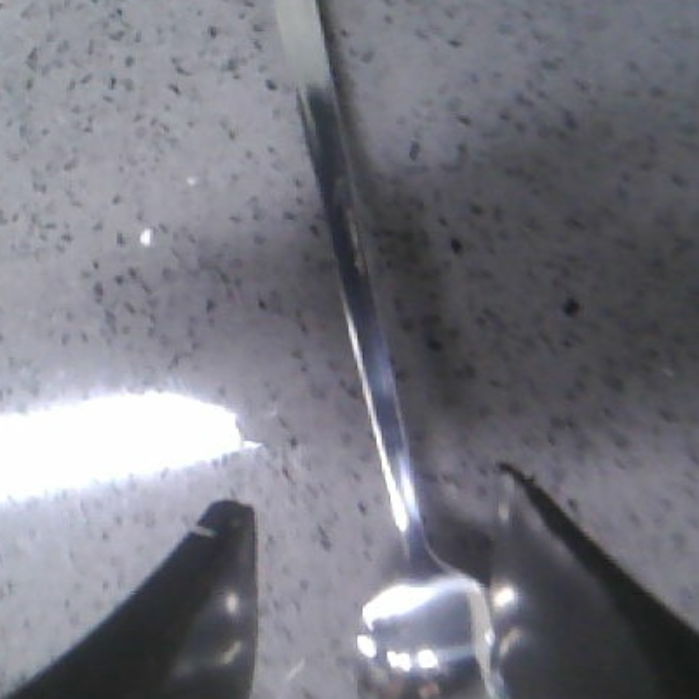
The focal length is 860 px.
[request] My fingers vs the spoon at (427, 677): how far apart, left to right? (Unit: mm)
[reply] From here, 11 mm right.
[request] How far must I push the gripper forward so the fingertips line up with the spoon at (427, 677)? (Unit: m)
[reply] 0.053 m.
